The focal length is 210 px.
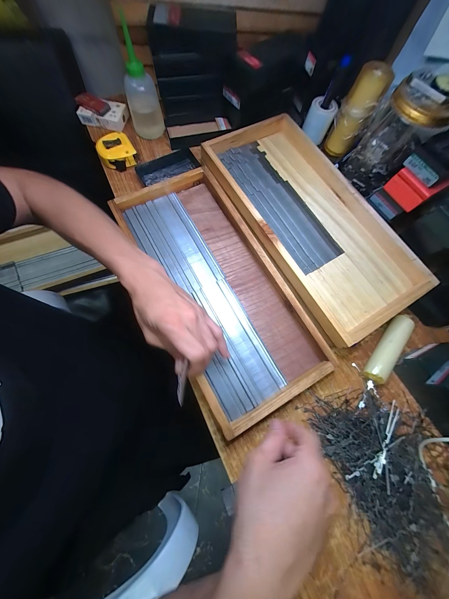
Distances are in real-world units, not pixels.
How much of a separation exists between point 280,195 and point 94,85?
0.781 meters

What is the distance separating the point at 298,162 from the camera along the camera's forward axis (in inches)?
16.86

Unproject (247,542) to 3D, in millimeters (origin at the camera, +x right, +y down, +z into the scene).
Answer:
(17, 183, 157)

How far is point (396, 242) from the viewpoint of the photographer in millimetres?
352

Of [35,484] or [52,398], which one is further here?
[52,398]

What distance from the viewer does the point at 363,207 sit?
0.377m

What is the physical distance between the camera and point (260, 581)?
0.145m

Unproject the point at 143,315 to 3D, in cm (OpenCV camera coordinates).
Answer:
(-9.2, 1.8, 24.0)

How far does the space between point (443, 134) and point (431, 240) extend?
0.502 feet

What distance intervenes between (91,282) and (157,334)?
1.931ft

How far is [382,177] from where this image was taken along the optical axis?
388mm

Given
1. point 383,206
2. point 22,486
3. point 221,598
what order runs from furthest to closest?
1. point 383,206
2. point 22,486
3. point 221,598

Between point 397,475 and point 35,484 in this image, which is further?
point 397,475

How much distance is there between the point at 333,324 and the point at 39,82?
75.3cm

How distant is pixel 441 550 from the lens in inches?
11.12

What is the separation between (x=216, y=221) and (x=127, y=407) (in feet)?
1.285

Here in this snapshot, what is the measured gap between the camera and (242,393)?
31.7 centimetres

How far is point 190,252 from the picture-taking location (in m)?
0.385

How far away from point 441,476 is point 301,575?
12.43 inches

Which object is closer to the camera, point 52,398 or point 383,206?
point 52,398

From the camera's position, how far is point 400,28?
36.9cm

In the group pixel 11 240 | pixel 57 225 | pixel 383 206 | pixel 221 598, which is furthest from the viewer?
pixel 11 240

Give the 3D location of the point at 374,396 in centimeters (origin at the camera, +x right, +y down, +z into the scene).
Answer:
(24.1, 15.5, 33.6)
